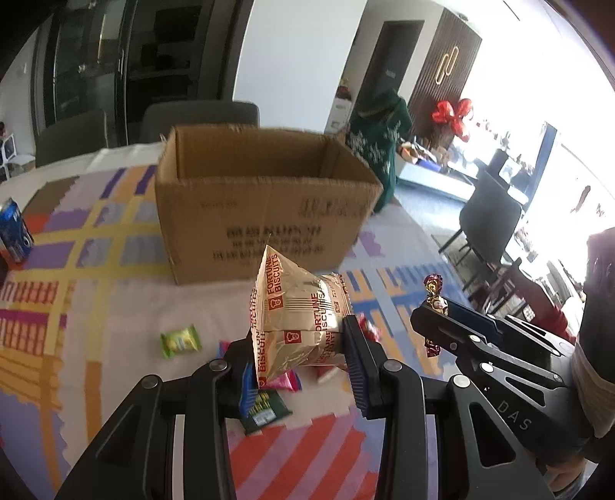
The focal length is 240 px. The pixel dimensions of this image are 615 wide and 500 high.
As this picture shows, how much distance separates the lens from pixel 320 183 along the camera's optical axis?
0.684ft

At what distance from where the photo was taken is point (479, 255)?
5.501ft

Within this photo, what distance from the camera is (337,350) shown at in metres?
0.10

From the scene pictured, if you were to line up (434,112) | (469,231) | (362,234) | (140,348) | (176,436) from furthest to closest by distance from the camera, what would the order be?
(434,112) → (469,231) → (362,234) → (140,348) → (176,436)

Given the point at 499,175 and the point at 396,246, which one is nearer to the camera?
the point at 396,246

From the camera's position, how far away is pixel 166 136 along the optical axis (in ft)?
1.73

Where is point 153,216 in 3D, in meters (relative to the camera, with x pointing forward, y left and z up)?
(0.330, 0.250, 0.075)

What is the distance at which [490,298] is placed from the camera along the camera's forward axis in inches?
18.20

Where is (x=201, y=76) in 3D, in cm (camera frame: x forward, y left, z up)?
(102.8, 63.9, 115.1)

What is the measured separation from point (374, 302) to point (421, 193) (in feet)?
8.79

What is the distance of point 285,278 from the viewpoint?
0.339 feet

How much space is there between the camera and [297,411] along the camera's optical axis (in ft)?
0.67

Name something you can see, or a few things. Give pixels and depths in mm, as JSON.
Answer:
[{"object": "cardboard box", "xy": [265, 215], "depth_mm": 220}, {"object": "biscuit packet", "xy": [296, 319], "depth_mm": 94}]

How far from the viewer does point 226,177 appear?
0.32 meters

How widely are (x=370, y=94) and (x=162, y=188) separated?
3727 mm

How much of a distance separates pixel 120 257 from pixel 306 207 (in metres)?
0.27

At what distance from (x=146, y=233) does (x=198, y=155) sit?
14.4 cm

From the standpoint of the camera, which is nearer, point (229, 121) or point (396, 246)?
point (396, 246)
